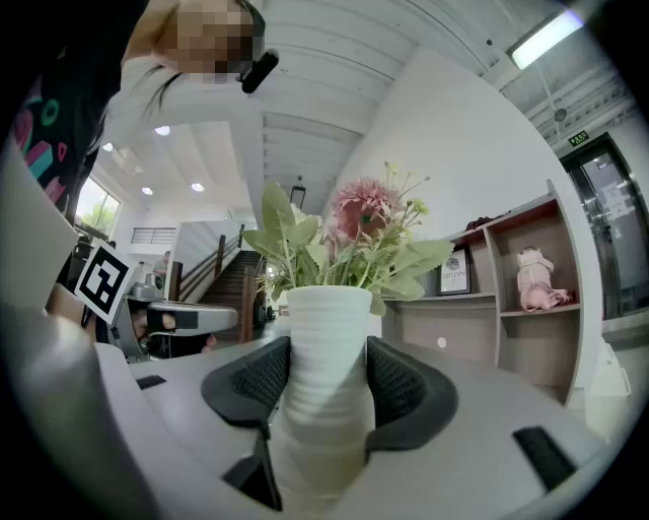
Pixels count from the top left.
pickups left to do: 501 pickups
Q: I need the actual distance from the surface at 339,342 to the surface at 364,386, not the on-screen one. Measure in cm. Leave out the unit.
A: 3.8
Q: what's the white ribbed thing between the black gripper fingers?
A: a vase
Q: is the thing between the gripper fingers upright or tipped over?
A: upright
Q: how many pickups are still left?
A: 501 pickups
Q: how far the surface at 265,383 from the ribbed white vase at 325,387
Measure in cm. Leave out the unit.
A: 3.2
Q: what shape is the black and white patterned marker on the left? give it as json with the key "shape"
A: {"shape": "square"}
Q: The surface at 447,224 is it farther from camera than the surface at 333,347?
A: Yes
